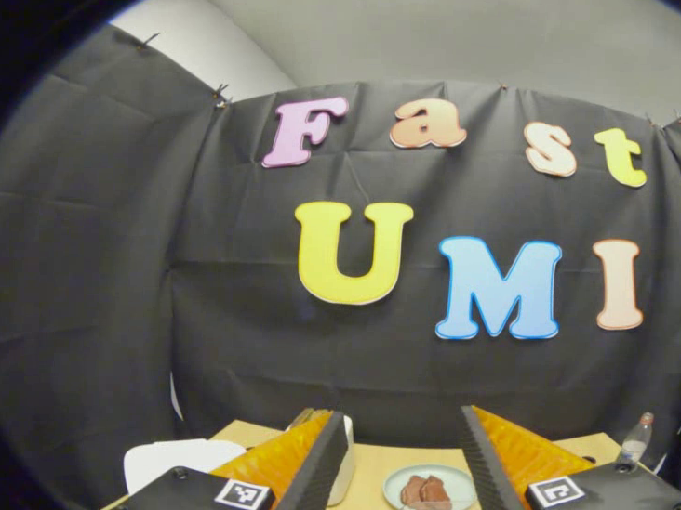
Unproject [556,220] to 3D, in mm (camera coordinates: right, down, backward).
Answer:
(592, -127, -662)

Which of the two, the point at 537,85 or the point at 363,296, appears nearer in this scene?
the point at 363,296

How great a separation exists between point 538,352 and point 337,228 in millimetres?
697

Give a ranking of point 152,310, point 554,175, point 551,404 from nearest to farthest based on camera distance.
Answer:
point 551,404, point 554,175, point 152,310

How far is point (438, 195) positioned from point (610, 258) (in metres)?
0.555

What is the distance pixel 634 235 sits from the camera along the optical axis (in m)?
0.556

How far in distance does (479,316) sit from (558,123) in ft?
2.620

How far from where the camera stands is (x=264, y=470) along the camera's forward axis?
78 millimetres

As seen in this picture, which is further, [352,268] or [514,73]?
[514,73]

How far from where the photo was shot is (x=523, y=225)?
0.696 meters

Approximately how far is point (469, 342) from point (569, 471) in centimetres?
72.9

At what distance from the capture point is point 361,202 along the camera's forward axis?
2.867 feet

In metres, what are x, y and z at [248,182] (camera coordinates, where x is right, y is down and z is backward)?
(-0.331, -0.292, -0.993)

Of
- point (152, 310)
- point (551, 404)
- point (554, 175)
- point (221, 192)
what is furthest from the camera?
point (221, 192)

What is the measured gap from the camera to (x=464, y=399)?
674mm

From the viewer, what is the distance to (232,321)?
2.929 feet

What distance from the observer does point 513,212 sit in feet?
2.337

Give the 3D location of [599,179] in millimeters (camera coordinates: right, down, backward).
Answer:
(772, -300, -628)

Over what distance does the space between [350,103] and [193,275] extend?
0.885 metres

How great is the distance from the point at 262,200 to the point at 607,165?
45.26 inches

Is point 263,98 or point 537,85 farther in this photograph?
point 537,85

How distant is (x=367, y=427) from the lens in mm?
748

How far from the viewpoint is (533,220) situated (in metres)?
0.687
